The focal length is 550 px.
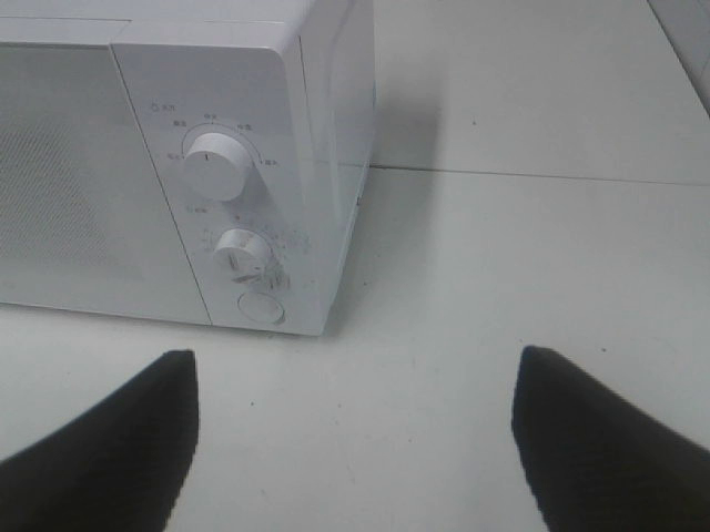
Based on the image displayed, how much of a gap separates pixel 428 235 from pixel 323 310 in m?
0.162

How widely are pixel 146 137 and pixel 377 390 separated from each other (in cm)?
24.1

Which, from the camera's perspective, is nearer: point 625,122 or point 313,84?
point 313,84

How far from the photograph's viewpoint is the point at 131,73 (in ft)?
0.978

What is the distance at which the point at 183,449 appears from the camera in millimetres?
111

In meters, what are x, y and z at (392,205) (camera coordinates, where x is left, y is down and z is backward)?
(-0.038, -0.041, -0.575)

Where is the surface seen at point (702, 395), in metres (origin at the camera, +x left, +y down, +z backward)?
(-0.252, 0.109, -0.406)

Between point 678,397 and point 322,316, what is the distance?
26.5cm

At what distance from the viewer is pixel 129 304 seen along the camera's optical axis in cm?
45.0

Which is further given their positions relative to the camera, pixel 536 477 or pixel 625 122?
pixel 625 122

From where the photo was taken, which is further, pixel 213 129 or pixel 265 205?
pixel 265 205

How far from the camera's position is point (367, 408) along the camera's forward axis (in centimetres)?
41.0

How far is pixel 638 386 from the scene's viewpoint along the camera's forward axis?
413 millimetres

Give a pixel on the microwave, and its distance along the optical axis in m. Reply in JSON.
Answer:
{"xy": [277, 132], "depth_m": 0.309}

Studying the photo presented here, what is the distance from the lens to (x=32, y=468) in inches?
2.90

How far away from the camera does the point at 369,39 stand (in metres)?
0.535

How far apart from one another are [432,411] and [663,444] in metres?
0.339

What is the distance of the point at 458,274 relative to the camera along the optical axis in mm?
502
